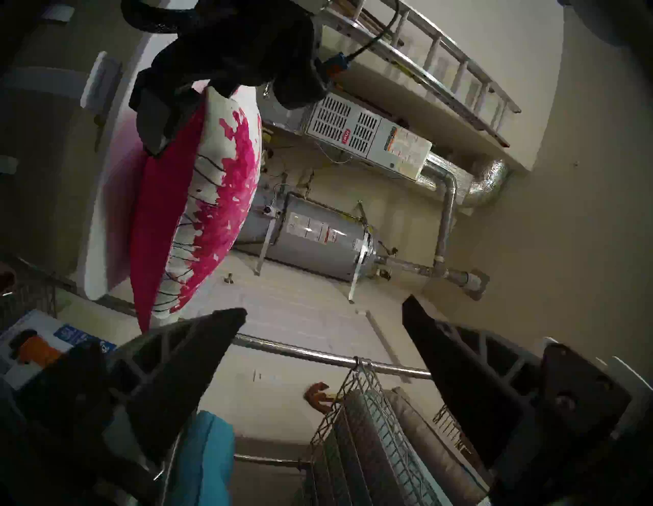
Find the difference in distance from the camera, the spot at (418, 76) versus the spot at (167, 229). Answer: I'd say 1.28 m.
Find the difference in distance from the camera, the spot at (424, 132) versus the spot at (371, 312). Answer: I'd say 0.39 m.
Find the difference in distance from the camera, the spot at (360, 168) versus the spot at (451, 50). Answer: I'd say 0.90 m.
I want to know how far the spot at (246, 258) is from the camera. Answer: The spot at (246, 258) sits about 2.17 m away.
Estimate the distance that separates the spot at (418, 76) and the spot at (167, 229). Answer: Roughly 1.95 m in a straight line.
